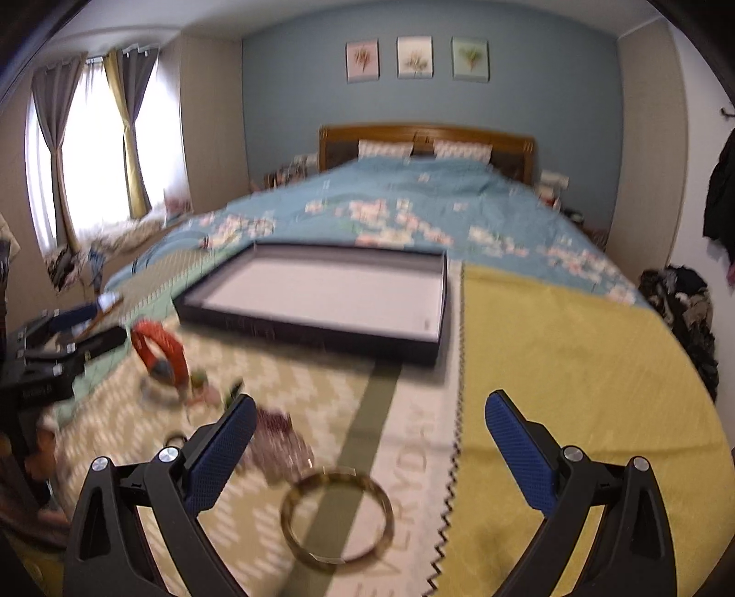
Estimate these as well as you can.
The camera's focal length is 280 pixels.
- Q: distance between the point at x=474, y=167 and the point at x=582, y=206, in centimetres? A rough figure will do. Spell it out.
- One hundred twelve centimetres
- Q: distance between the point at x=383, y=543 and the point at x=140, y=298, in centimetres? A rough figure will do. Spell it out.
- Forty-seven centimetres
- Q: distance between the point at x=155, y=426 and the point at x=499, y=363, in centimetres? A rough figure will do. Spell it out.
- Thirty centimetres
